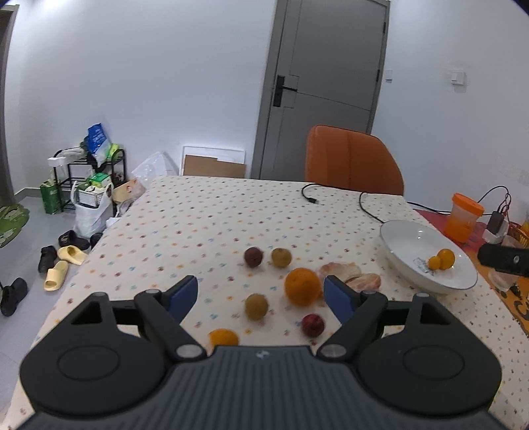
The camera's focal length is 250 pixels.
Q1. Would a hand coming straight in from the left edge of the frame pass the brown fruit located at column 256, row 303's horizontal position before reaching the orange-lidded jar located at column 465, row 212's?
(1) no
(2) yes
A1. 2

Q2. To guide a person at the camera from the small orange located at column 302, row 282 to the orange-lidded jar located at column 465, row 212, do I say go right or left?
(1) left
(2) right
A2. 2

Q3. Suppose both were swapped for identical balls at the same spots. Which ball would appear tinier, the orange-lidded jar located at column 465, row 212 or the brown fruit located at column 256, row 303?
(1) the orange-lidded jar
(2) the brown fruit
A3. 1

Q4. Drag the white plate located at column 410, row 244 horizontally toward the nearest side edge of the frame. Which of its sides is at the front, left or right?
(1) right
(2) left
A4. 1

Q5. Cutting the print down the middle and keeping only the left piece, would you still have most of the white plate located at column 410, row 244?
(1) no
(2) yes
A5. 1

